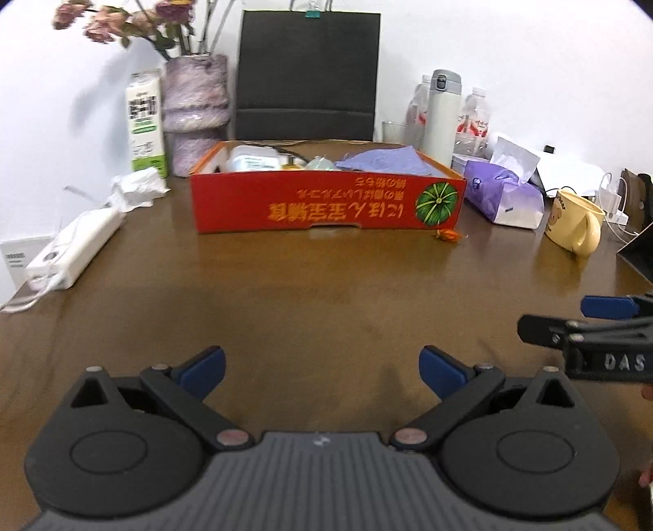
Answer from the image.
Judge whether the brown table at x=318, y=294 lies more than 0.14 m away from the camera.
yes
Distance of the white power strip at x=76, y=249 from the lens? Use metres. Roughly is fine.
0.24 m
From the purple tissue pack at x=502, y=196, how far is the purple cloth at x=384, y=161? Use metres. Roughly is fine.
0.18 m
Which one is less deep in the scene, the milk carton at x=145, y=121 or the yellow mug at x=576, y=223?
the yellow mug
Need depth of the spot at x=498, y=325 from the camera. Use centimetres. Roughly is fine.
22 cm
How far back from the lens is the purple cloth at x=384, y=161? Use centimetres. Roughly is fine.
43 cm
